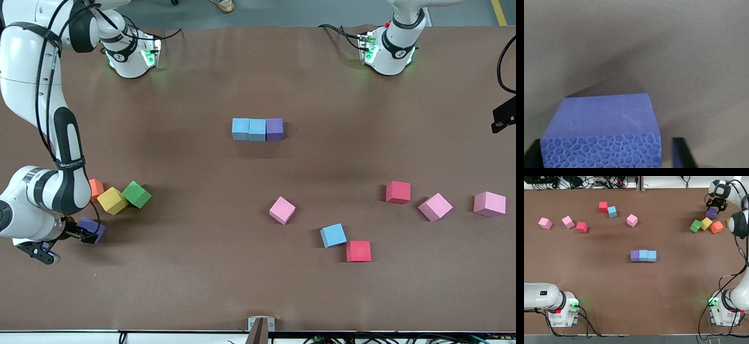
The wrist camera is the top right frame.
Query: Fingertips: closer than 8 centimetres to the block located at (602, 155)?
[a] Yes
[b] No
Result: [a]
